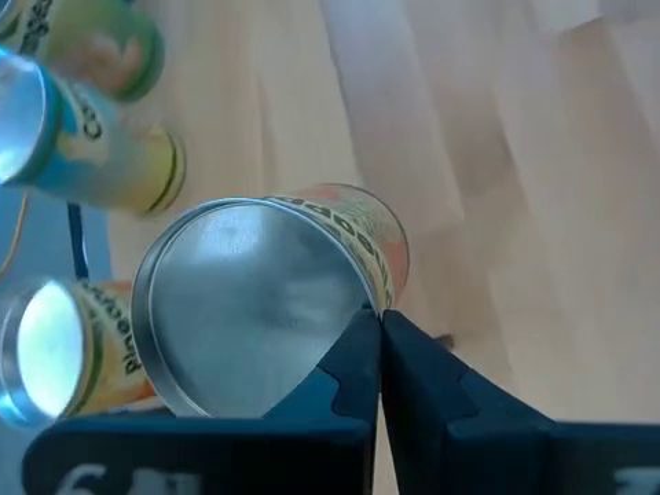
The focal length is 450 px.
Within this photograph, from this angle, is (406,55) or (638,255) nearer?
(638,255)

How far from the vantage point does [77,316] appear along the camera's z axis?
0.638 feet

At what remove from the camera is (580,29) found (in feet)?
1.133

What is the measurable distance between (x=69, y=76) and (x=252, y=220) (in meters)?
0.252

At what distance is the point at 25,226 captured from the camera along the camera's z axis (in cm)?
193.8

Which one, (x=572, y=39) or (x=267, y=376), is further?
(x=572, y=39)

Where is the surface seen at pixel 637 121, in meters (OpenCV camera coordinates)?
(0.226, -0.092, 0.323)

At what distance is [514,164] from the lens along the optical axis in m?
0.355

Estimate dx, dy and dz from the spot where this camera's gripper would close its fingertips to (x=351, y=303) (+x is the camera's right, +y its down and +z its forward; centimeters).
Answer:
(-0.5, -0.5, 0.9)

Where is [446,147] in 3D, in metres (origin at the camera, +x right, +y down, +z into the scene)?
(0.099, -0.085, 0.379)

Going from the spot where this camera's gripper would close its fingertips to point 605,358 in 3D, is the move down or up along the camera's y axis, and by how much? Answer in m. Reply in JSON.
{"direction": "down", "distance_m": 0.060}

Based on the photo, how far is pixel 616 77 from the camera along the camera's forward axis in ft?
1.088

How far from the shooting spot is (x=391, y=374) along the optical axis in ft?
0.286

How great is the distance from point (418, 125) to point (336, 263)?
305 mm

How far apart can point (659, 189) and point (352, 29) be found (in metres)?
0.296

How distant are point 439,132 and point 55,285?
0.307 metres

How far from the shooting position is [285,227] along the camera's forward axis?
116mm

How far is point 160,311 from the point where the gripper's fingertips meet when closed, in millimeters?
61

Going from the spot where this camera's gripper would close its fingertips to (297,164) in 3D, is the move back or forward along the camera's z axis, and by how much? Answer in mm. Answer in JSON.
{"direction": "forward", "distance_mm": 158}

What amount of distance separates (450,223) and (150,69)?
0.844ft

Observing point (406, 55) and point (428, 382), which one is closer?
point (428, 382)

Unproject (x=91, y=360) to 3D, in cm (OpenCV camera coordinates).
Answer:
(-10.4, 4.9, 19.2)

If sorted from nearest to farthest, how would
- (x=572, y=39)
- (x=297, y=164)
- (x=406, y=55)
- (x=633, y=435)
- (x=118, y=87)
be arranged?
1. (x=633, y=435)
2. (x=297, y=164)
3. (x=118, y=87)
4. (x=572, y=39)
5. (x=406, y=55)

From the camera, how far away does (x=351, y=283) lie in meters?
0.118

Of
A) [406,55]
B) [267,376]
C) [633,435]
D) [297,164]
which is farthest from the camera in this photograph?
[406,55]

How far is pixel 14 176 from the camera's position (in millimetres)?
222

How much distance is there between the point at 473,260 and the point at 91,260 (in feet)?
5.733
